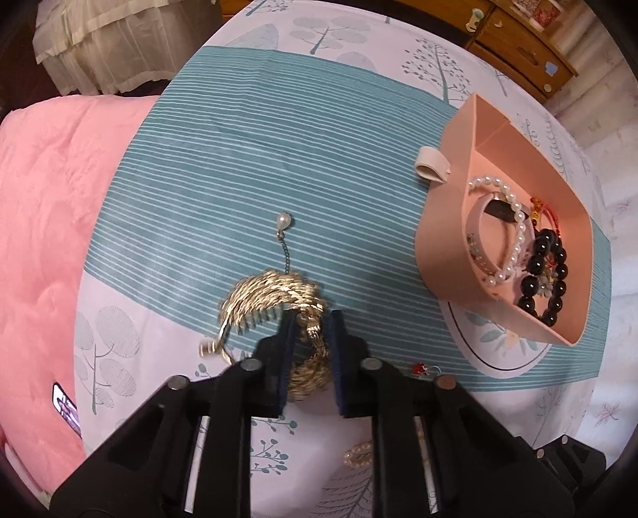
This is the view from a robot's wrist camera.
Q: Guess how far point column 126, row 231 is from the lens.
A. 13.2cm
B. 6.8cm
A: A.
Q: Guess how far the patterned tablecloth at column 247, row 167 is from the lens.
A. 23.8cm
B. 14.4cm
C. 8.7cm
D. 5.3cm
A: B.
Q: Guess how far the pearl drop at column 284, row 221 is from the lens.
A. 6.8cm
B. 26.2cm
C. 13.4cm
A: C.
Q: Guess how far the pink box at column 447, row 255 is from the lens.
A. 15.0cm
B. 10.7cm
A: B.
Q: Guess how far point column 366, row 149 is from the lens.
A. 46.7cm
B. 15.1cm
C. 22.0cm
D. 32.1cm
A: B.
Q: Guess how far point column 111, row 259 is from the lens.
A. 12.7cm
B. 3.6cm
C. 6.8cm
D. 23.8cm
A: A.
